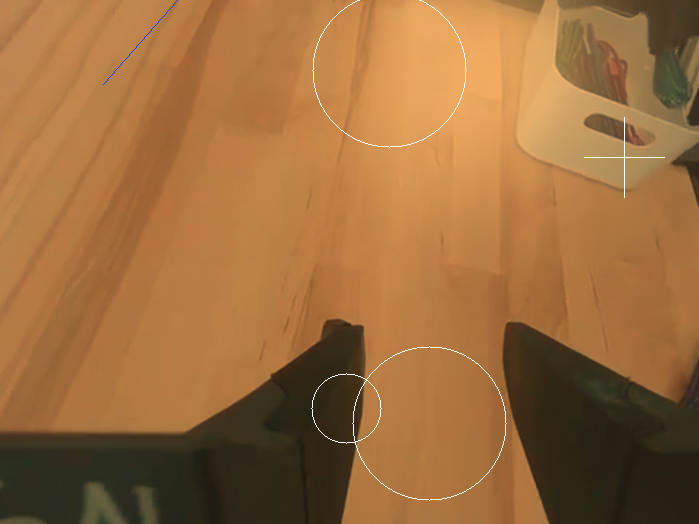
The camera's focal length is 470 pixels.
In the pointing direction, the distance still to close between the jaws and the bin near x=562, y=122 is 316 millimeters.
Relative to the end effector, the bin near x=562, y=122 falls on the right.
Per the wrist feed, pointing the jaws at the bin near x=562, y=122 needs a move up.
